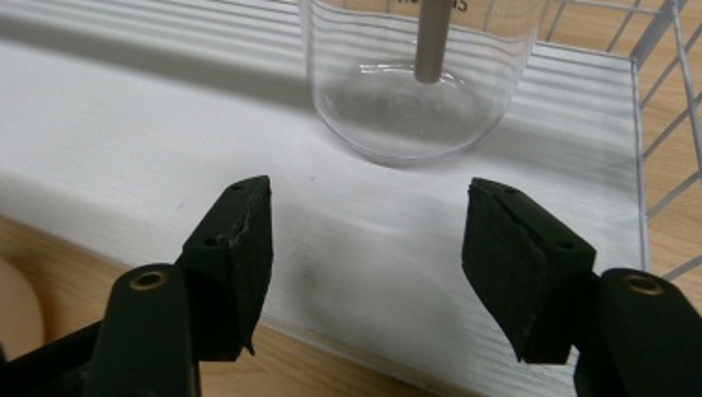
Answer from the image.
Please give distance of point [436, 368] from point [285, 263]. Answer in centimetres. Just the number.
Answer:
5
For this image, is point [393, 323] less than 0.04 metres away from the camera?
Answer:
no
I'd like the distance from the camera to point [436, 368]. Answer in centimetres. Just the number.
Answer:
11
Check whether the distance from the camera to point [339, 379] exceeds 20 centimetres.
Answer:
no
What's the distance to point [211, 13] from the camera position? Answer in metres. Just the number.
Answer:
0.20
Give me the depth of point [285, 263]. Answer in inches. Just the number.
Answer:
5
